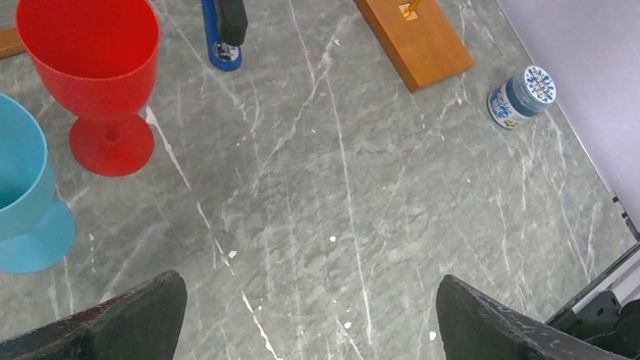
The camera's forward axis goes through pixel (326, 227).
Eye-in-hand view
Hey, could you tell me where the small jar sits relative to the gripper camera? Give me x, y, z in inches, with the axes defined as x right, y down, z forward.
[10.5, -7.0, 23.4]

What is the camera-relative position of the red cup, in inches, with the axes x right, y down, z forward?
[-6.9, -5.9, 12.4]

